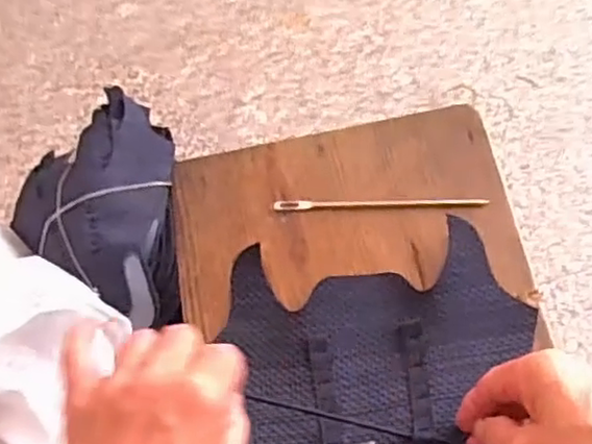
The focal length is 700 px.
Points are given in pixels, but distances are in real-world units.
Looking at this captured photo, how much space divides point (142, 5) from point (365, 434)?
0.98 meters

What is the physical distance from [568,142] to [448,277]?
61.3 centimetres

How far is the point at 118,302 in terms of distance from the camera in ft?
2.65

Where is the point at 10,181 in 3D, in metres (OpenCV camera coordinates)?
(-0.410, -0.052, 1.111)

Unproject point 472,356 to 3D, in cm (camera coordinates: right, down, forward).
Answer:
(10.9, 8.3, 41.4)

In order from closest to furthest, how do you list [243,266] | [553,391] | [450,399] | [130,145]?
[553,391], [450,399], [243,266], [130,145]

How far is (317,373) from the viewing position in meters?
0.43

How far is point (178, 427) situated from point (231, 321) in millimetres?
158

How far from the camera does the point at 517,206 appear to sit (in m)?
0.90

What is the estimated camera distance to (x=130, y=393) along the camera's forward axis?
1.055 ft

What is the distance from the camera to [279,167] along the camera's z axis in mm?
516

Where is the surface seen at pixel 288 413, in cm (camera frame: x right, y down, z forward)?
(-0.4, 11.6, 41.9)

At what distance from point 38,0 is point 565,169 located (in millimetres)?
871

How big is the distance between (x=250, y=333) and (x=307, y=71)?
0.70 m

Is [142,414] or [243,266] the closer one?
[142,414]

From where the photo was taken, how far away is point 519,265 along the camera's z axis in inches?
17.50

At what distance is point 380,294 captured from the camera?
1.479 ft

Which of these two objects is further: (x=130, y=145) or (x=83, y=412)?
(x=130, y=145)

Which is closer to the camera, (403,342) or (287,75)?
(403,342)

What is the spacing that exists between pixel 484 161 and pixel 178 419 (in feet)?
0.94

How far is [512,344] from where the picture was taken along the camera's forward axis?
0.42 m

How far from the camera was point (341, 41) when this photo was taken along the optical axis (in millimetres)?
1097

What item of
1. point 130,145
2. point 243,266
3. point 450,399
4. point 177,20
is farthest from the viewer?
point 177,20
